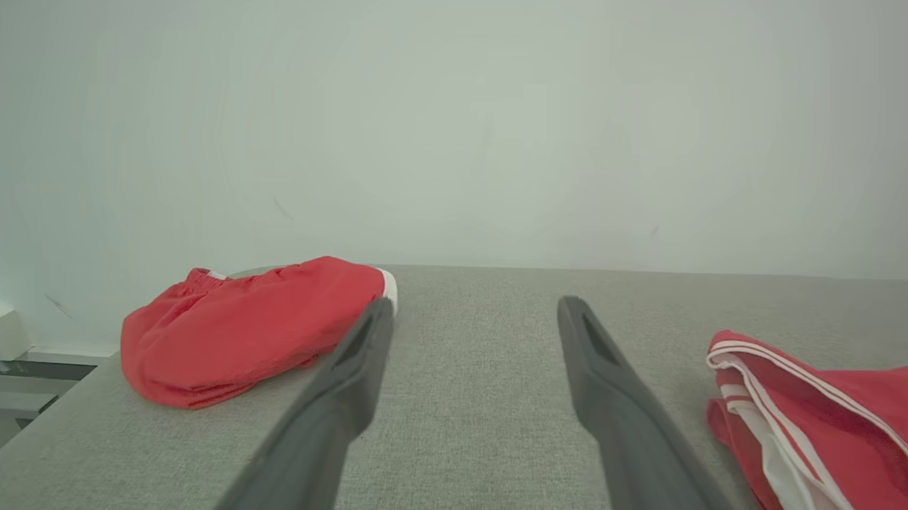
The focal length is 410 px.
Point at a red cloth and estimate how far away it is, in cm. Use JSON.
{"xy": [226, 330], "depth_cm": 29.0}
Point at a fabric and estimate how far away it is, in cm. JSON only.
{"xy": [471, 508], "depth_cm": 21.8}
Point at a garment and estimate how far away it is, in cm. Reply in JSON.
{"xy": [882, 447], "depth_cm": 20.1}
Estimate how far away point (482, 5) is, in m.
0.53
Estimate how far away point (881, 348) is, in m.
0.34
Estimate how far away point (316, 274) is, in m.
0.33
